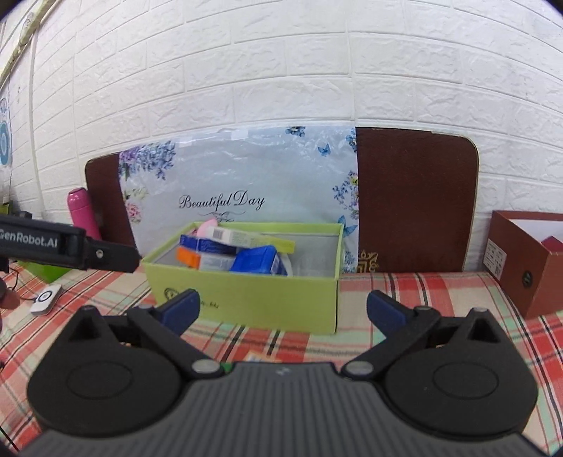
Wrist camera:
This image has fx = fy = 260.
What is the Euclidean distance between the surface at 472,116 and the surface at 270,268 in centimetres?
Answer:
40.5 centimetres.
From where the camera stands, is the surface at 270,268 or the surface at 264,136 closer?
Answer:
The surface at 270,268.
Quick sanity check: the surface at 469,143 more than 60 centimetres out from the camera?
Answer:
No.
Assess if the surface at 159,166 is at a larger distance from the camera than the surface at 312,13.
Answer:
Yes.
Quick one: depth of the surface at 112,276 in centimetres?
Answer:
46.7 centimetres.
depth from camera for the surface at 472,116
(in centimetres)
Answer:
32.0 centimetres.
